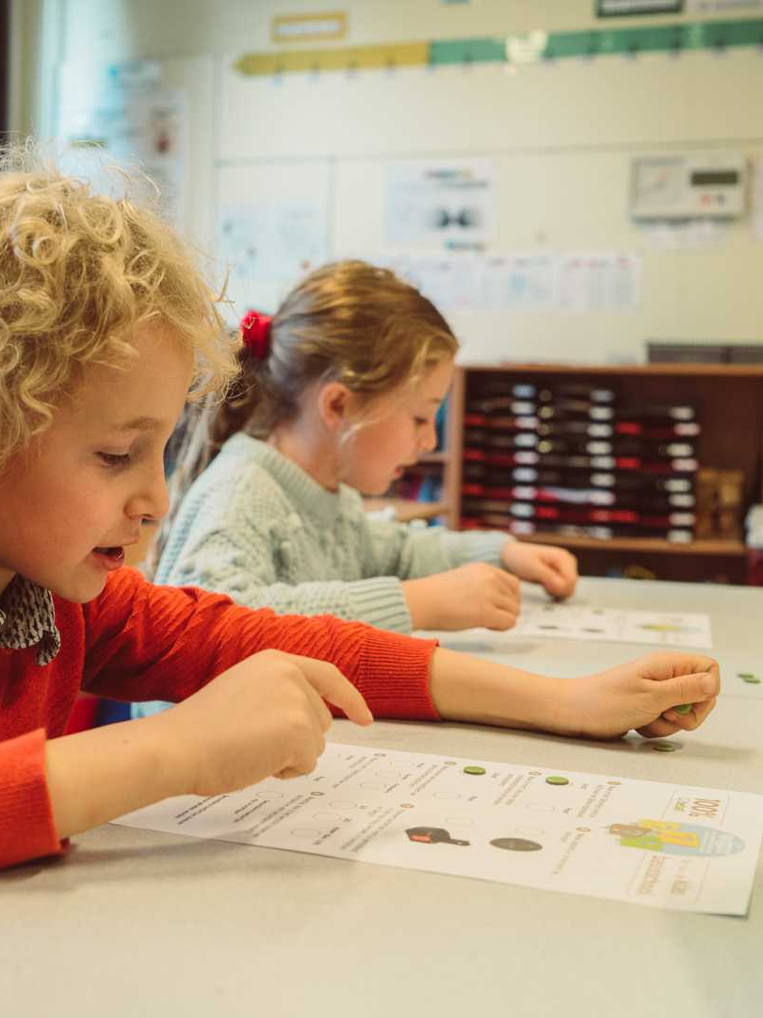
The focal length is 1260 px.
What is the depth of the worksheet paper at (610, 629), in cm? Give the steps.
Opposite edges: (518, 619), (712, 632)
Physical size ≈ 22.7 cm
Size in pixels = √((712 - 518)² + (632 - 619)²) = 194 px
Depth = focal length · physical size / size in pixels = 1260 · 22.7 / 194 = 147.4 cm
